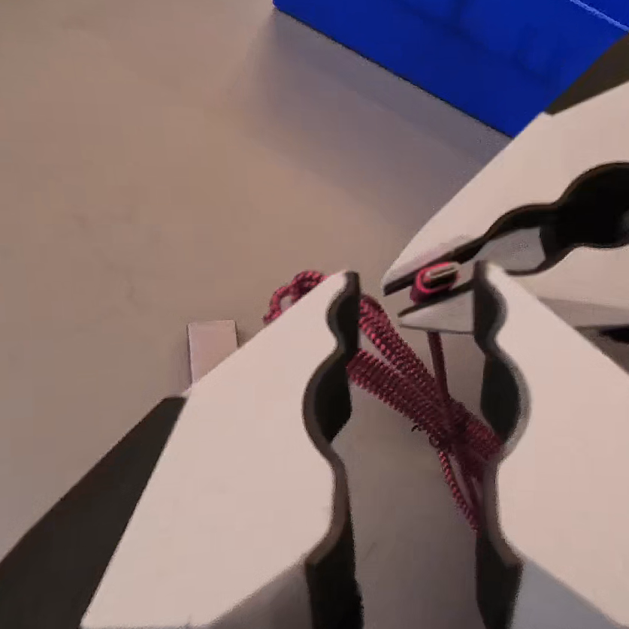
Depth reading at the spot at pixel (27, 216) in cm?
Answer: It's roughly 32.1 cm from the lens.
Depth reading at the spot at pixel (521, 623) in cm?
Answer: It's roughly 6.7 cm from the lens.
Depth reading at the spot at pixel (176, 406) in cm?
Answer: It's roughly 9.6 cm from the lens.
